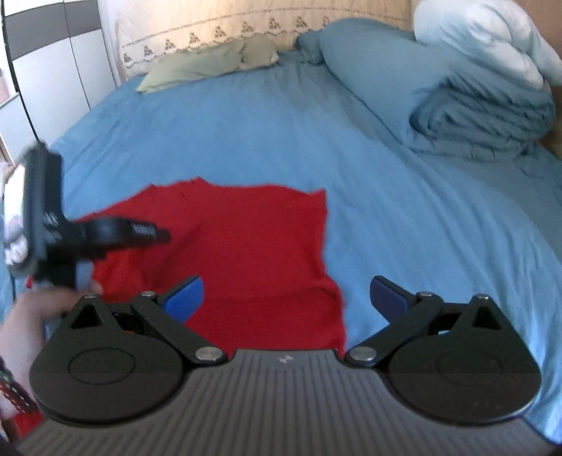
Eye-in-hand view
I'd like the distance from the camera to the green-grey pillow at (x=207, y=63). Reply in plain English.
About 945 mm from the camera.
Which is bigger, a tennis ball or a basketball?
A basketball.
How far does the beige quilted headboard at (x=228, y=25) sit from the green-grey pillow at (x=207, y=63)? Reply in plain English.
Around 325 mm, point to point.
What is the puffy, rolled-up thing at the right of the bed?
It is a folded blue comforter.
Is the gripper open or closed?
It's open.
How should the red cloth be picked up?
Pinch it gently by an edge or corner and lift slowly so it doesn't bunch up.
